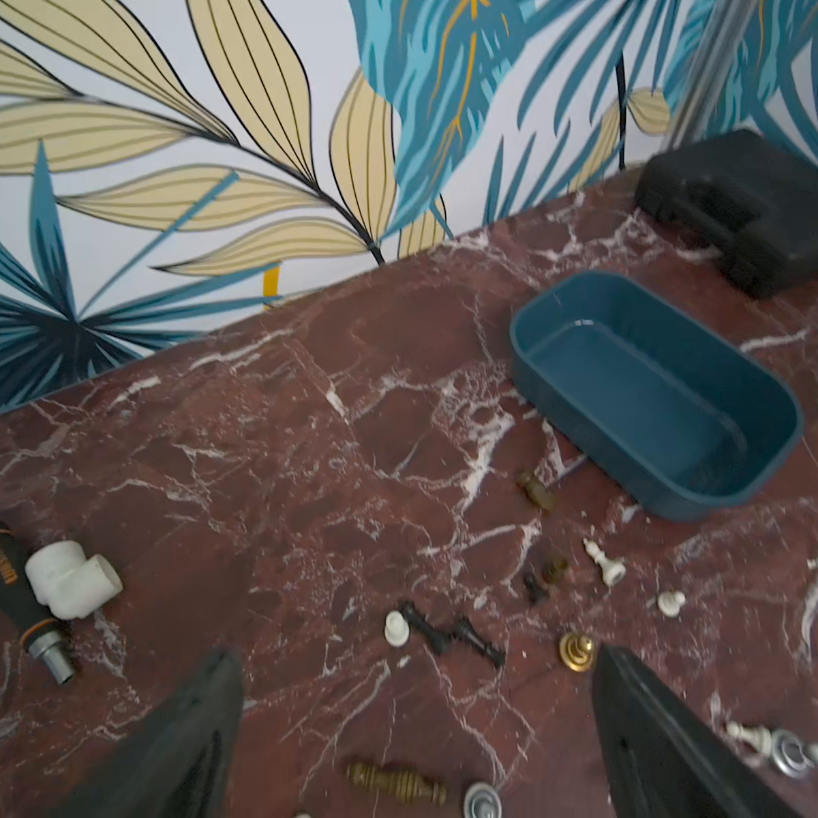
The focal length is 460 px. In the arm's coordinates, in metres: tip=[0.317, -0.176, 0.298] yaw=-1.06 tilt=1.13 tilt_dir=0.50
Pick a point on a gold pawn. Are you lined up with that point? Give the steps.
Gold pawn: at (401, 785)
Going straight down, the gripper lands at: (408, 750)
Gap right in the image ≈ -0.004 m
Gap up in the image ≈ -0.018 m
Image right, in the arm's axes = (cos(yaw), sin(yaw)) = (cos(-1.06), sin(-1.06)) = (0.489, -0.872)
Image up, in the arm's axes = (-sin(yaw), cos(yaw)) = (0.872, 0.489)
Move = gap right × image right + gap up × image up = -0.004 × (0.489, -0.872) + (-0.018) × (0.872, 0.489) = (-0.018, -0.005) m
Target = tip + move = (0.317, -0.176) + (-0.018, -0.005) = (0.299, -0.181) m
Distance to move = √((-0.018)² + (-0.005)²) = 0.019 m
Lined up (within 0.02 m)? 0.019 < 0.02, so yes
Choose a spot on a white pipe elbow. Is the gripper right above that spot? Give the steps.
White pipe elbow: at (73, 583)
Going straight down, the gripper lands at: (408, 750)
Gap right in the image ≈ -0.259 m
Gap up in the image ≈ 0.097 m
Image right, in the arm's axes = (cos(yaw), sin(yaw)) = (cos(-1.06), sin(-1.06)) = (0.489, -0.872)
Image up, in the arm's axes = (-sin(yaw), cos(yaw)) = (0.872, 0.489)
Move = gap right × image right + gap up × image up = -0.259 × (0.489, -0.872) + 0.097 × (0.872, 0.489) = (-0.042, 0.273) m
Target = tip + move = (0.317, -0.176) + (-0.042, 0.273) = (0.275, 0.097) m
Distance to move = √((-0.042)² + 0.273²) = 0.276 m
Lined up (within 0.02 m)? 0.276 ≥ 0.02, so no
